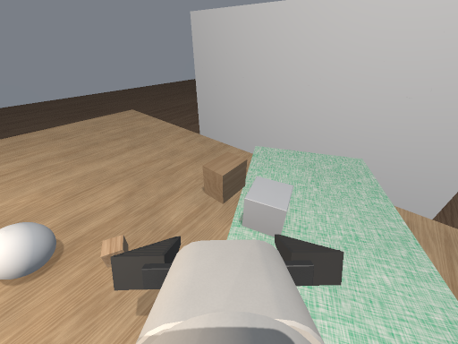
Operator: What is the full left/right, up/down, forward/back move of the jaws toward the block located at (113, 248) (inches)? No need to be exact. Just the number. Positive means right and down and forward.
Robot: -5, +1, +2
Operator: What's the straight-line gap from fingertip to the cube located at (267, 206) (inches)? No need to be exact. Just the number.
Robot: 3
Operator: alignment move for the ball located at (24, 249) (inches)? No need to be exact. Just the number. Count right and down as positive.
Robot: -8, +1
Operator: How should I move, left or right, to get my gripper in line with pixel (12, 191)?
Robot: left
